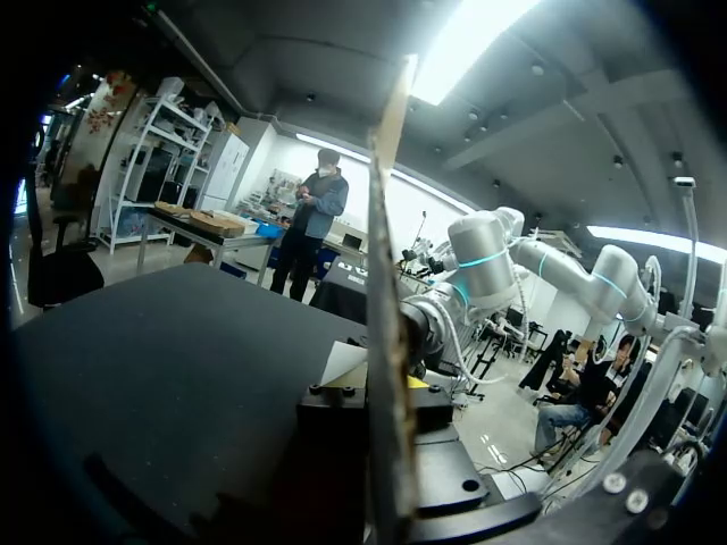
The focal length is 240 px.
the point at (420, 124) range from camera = 3.34 m
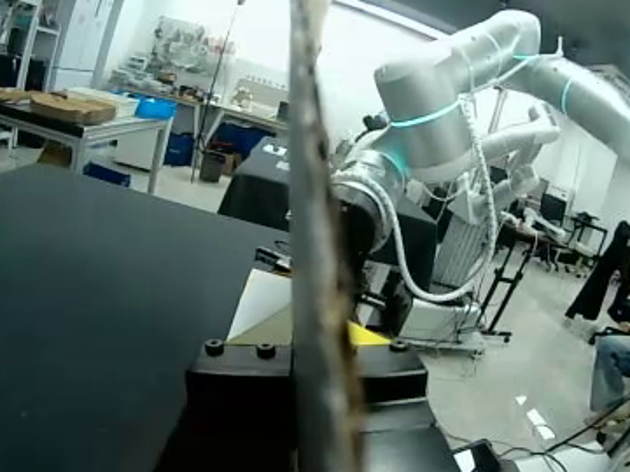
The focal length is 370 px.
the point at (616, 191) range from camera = 4.27 m
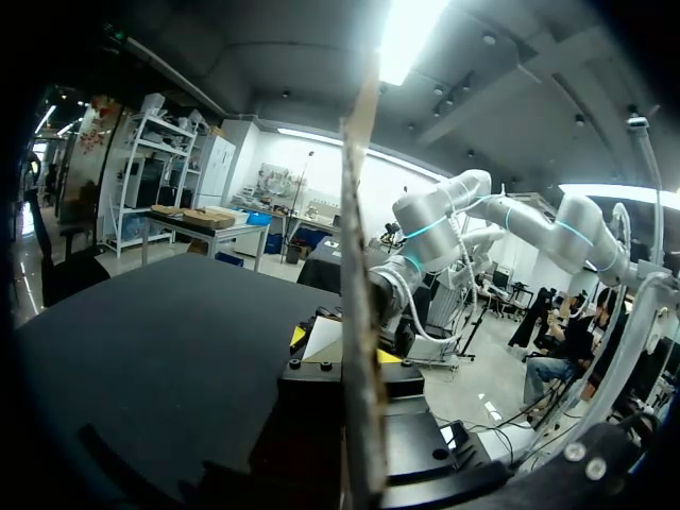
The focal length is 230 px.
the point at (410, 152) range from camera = 4.05 m
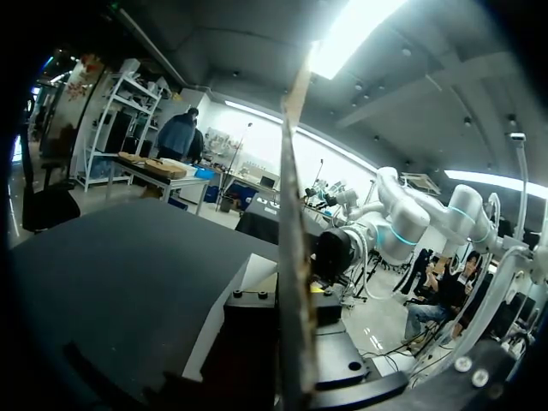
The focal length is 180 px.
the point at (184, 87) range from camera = 3.21 m
